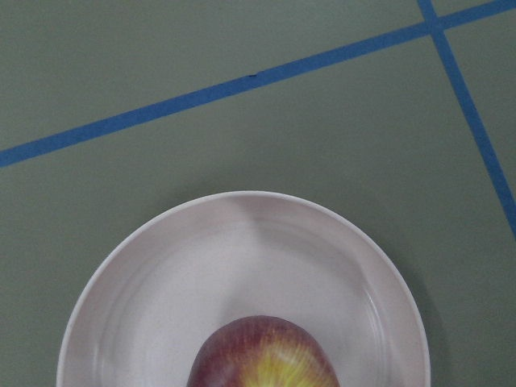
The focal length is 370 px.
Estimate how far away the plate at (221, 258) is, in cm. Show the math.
Actual span ≈ 17.7 cm
Edges: (85, 289), (408, 289)
Span in the image = 408 - 85 = 323 px
Depth = focal length * actual span / span in the image = 370 * 17.7 / 323 = 20.3 cm
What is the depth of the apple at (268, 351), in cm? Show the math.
Actual span ≈ 5.9 cm
Edges: (199, 351), (322, 351)
Span in the image = 322 - 199 = 123 px
Depth = focal length * actual span / span in the image = 370 * 5.9 / 123 = 17.7 cm
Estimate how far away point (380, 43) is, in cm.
25.6
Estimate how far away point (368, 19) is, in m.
0.258
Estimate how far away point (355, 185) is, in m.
0.243
